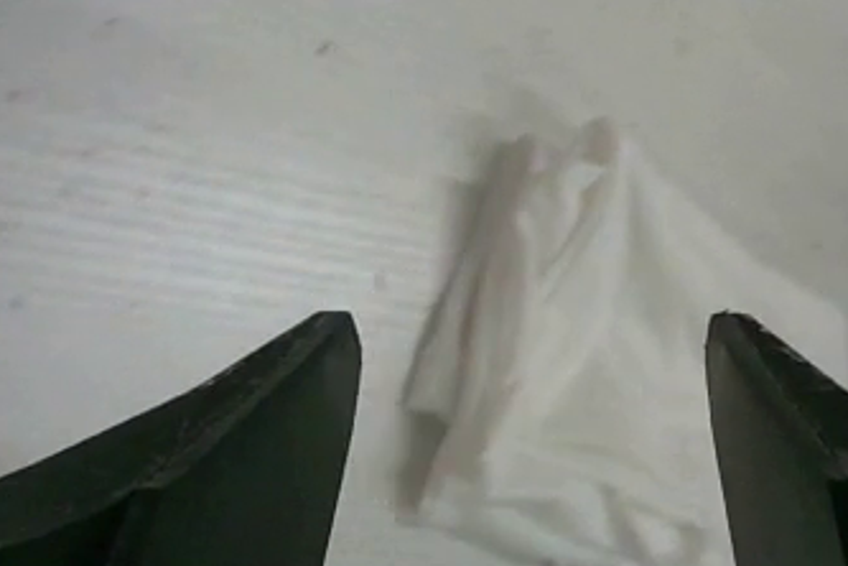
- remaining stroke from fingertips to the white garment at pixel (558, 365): 7.6 cm
